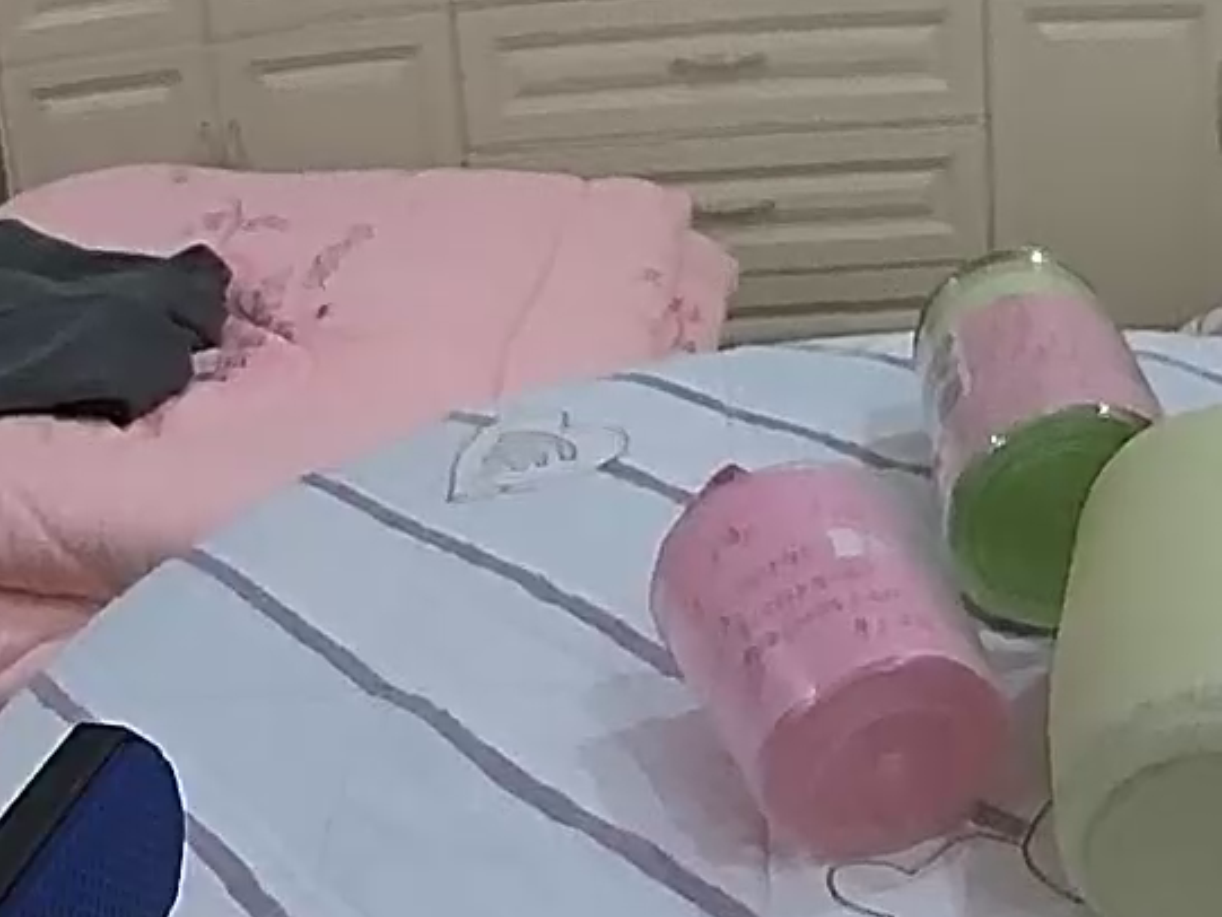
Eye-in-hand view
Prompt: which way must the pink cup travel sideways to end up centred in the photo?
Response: left

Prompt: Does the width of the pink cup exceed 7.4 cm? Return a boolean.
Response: false

